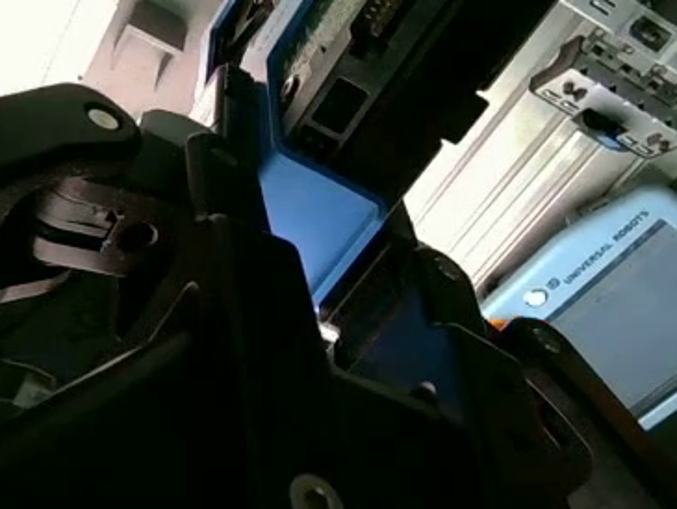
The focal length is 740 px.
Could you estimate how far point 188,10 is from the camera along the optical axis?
0.46 metres

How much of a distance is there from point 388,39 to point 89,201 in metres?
0.06

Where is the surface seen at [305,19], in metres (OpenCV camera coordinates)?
(-0.007, -0.049, 0.152)

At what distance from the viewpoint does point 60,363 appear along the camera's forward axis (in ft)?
5.43

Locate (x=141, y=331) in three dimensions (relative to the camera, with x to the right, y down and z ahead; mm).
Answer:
(-27, 11, 100)

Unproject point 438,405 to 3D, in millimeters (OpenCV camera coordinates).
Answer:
(13, 20, 102)

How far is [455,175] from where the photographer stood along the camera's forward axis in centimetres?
56.5

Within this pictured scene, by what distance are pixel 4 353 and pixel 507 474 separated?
5.635 ft

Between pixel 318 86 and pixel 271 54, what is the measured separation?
0.03 meters

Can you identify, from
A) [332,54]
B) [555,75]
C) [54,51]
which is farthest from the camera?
[54,51]

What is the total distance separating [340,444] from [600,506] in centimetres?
5.4

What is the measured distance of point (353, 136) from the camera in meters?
0.13

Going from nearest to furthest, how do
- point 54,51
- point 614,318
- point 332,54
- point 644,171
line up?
point 332,54 < point 54,51 < point 644,171 < point 614,318

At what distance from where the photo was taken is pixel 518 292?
596 millimetres

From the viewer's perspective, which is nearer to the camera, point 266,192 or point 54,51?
point 266,192

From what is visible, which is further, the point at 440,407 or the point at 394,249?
the point at 394,249

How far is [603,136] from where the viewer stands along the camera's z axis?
0.40m

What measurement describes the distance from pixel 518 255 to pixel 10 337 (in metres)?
1.31

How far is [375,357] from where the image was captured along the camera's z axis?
12.6cm

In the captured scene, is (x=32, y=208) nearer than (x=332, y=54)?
Yes

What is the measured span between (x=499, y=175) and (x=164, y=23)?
0.903ft

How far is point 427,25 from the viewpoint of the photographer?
0.12 m

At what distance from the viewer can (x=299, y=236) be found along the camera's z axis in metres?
0.14
